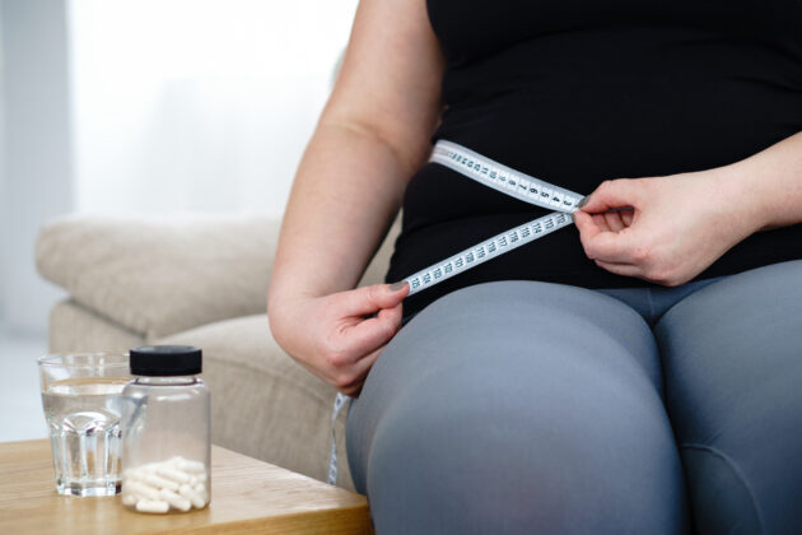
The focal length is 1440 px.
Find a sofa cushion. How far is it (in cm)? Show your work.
Pixel: (162, 266)
Endpoints: (37, 261), (269, 271)
Apparent size = √((269 − 37)² + (271 − 261)²) = 232 px
Physical size ≈ 30.5 cm
Depth = focal length × physical size ÷ apparent size = 1440 × 30.5 ÷ 232 = 189.3 cm
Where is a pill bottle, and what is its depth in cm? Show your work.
Pixel: (166, 431)
Endpoints: (166, 345), (166, 512)
Apparent size = 512 − 345 = 167 px
Physical size ≈ 10.6 cm
Depth = focal length × physical size ÷ apparent size = 1440 × 10.6 ÷ 167 = 91.4 cm
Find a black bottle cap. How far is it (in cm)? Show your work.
Pixel: (166, 361)
Endpoints: (130, 361), (200, 359)
Apparent size = √((200 − 130)² + (361 − 359)²) = 70 px
Physical size ≈ 4.3 cm
Depth = focal length × physical size ÷ apparent size = 1440 × 4.3 ÷ 70 = 88.5 cm
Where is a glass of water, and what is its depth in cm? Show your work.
Pixel: (84, 419)
Endpoints: (82, 354), (88, 494)
Apparent size = √((88 − 82)² + (494 − 354)²) = 140 px
Physical size ≈ 9.5 cm
Depth = focal length × physical size ÷ apparent size = 1440 × 9.5 ÷ 140 = 97.7 cm
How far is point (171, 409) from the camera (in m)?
0.91
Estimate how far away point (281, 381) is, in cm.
143.5
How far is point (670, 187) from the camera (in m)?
1.01
